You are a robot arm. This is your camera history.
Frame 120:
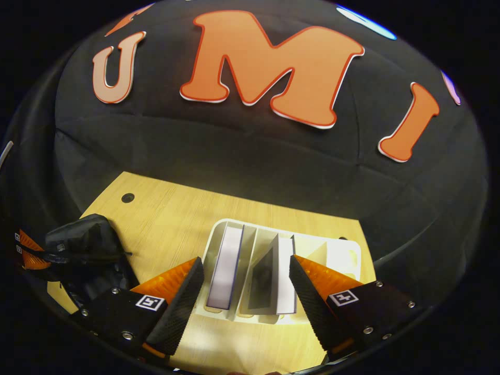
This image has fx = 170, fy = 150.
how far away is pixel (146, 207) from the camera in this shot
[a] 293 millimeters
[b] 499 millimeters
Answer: b
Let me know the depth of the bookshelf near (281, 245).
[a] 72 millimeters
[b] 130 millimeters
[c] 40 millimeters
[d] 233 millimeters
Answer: d
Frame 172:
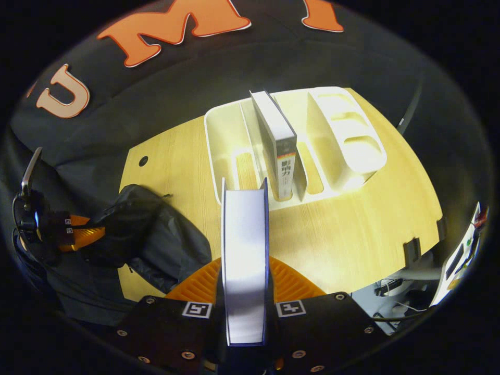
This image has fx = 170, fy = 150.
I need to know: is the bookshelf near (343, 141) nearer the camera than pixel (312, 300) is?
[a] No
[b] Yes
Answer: a
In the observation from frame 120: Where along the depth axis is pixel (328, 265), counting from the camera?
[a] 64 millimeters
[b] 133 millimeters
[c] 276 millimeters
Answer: c
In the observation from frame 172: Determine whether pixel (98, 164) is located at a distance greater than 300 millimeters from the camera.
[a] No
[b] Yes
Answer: b
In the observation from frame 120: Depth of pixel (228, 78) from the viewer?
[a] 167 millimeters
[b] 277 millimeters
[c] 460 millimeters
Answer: b
